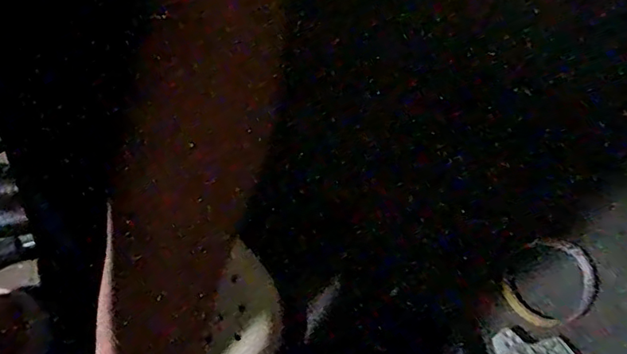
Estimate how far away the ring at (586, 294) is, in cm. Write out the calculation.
Endpoints: (500, 283), (599, 283)
Actual span ≈ 9.0 cm
Span in pixels = 599 - 500 = 99 px
Focal length ≈ 550 px
Depth = focal length * actual span / span in pixels = 550 * 9.0 / 99 = 50.0 cm
